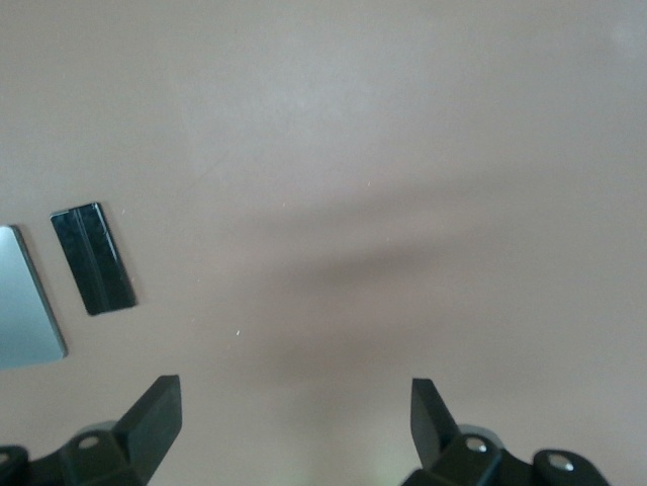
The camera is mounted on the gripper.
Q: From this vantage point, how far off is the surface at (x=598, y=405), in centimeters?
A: 59.1 cm
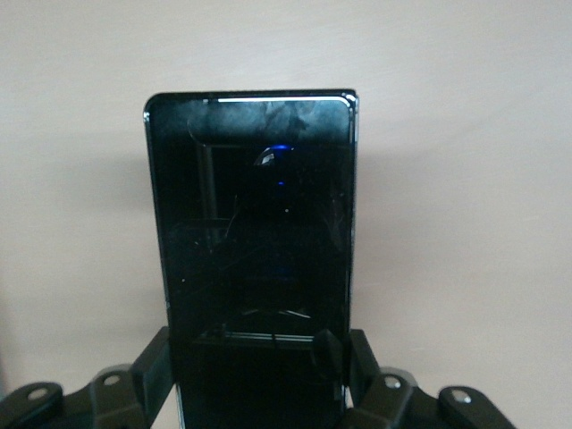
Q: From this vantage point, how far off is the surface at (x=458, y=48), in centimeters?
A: 17.8 cm
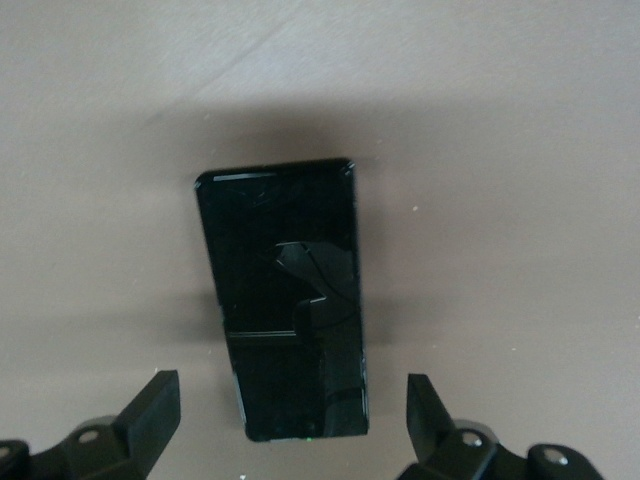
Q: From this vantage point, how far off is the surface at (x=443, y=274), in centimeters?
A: 20.1 cm
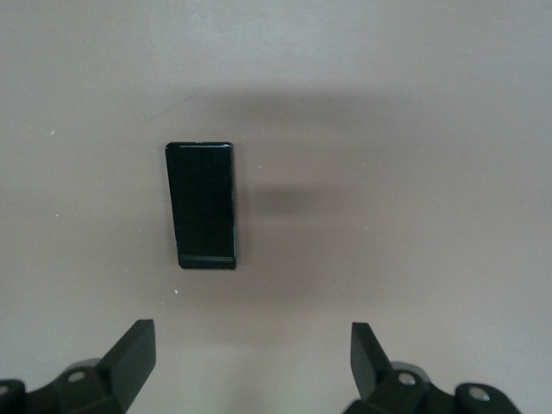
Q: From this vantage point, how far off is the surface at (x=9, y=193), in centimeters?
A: 37.9 cm
